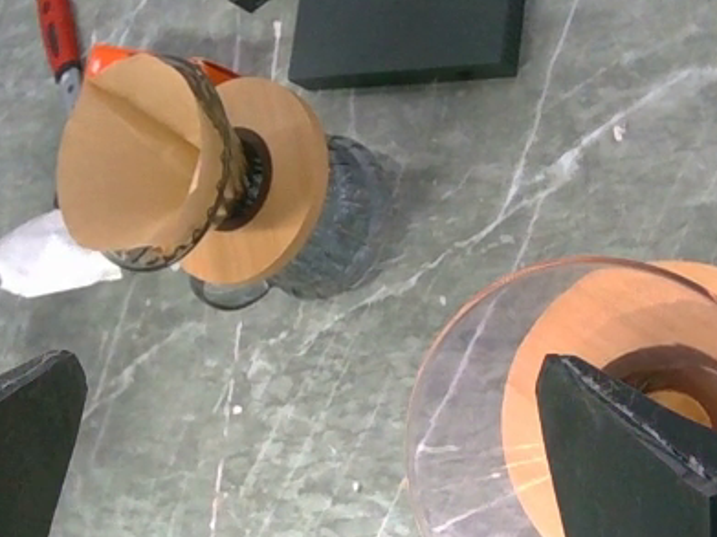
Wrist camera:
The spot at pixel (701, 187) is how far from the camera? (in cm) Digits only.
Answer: 41.7
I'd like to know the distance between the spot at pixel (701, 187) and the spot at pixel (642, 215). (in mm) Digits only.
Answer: 32
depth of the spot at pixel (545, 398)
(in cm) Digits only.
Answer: 14.6
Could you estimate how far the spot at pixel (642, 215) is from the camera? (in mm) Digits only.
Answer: 432
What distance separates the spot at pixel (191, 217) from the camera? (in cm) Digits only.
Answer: 36.4
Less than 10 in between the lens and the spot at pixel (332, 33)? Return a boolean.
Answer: False
